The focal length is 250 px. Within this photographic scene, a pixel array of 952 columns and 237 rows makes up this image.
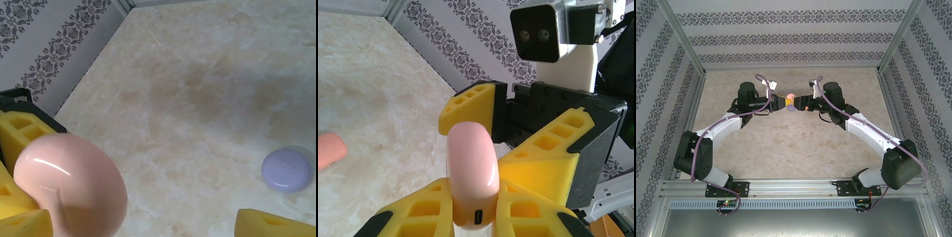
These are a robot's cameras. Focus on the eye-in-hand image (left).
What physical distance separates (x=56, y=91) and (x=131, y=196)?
45.3 centimetres

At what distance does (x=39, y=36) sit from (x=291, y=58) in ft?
1.913

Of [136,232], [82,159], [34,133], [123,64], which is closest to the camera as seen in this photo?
[82,159]

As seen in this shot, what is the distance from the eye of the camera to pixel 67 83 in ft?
2.393

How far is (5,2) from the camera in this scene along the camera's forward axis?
0.576m

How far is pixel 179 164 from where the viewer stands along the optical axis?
377mm

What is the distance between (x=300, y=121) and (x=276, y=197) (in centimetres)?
10.0

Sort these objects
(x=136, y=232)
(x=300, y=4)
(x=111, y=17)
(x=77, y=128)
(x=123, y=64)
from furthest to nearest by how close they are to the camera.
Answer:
(x=111, y=17) > (x=123, y=64) > (x=77, y=128) > (x=300, y=4) > (x=136, y=232)

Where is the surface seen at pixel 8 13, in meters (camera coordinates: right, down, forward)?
(-0.357, -0.250, 0.586)

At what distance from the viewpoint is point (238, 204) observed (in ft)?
0.998

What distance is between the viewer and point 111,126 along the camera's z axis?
0.508 meters

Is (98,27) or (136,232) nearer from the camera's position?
(136,232)

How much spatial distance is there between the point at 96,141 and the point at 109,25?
430 mm

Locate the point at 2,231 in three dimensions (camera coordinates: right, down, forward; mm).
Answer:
(-46, 33, 70)

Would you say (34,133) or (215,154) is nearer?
(34,133)

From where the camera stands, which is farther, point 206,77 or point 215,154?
point 206,77

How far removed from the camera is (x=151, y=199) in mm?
369

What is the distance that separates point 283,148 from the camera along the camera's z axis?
0.313 metres

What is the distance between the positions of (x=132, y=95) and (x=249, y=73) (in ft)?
0.757

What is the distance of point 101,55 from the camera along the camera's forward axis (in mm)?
692

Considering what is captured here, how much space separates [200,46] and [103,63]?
28.3cm

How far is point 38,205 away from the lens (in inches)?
3.69

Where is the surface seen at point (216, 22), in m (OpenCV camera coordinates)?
(0.114, -0.187, 0.505)
